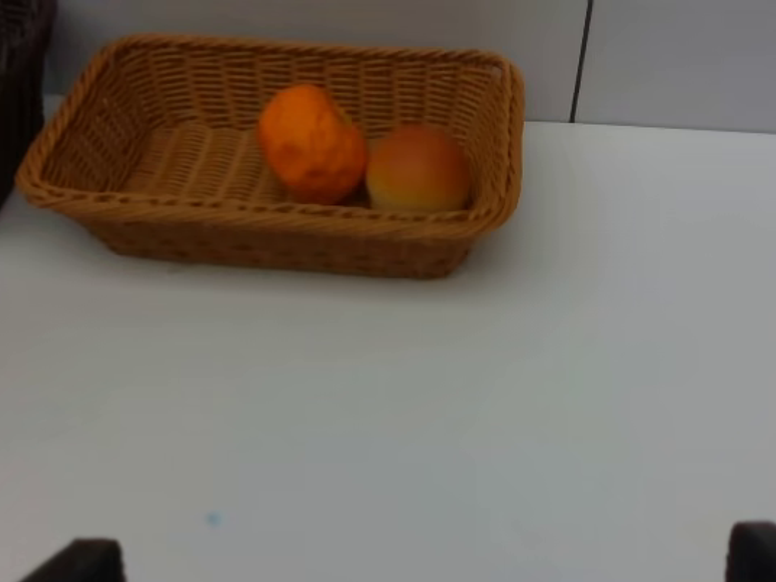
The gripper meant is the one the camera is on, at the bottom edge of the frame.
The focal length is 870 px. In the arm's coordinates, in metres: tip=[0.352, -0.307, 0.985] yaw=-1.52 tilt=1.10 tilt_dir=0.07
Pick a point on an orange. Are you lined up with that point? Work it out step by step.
Orange: pixel (313, 145)
Spot straight below the gripper: below the image
Gap right in the image ≈ -0.056 m
Gap up in the image ≈ 0.361 m
Image right, in the arm's axes = (cos(yaw), sin(yaw)) = (cos(-1.52), sin(-1.52)) = (0.051, -0.999)
Image up, in the arm's axes = (-sin(yaw), cos(yaw)) = (0.999, 0.051)
Move = gap right × image right + gap up × image up = -0.056 × (0.051, -0.999) + 0.361 × (0.999, 0.051) = (0.358, 0.074) m
New position = tip + move = (0.352, -0.307) + (0.358, 0.074) = (0.710, -0.233) m
Length of the move = √(0.358² + 0.074²) = 0.366 m
Lined up (within 0.02 m)? 0.366 ≥ 0.02, so no
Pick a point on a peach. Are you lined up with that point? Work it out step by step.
Peach: pixel (419, 167)
Spot straight below the gripper: below the image
Gap right in the image ≈ 0.004 m
Gap up in the image ≈ 0.345 m
Image right, in the arm's axes = (cos(yaw), sin(yaw)) = (cos(-1.52), sin(-1.52)) = (0.051, -0.999)
Image up, in the arm's axes = (-sin(yaw), cos(yaw)) = (0.999, 0.051)
Move = gap right × image right + gap up × image up = 0.004 × (0.051, -0.999) + 0.345 × (0.999, 0.051) = (0.345, 0.014) m
New position = tip + move = (0.352, -0.307) + (0.345, 0.014) = (0.697, -0.293) m
Length of the move = √(0.345² + 0.014²) = 0.345 m
Lined up (within 0.02 m)? 0.345 ≥ 0.02, so no
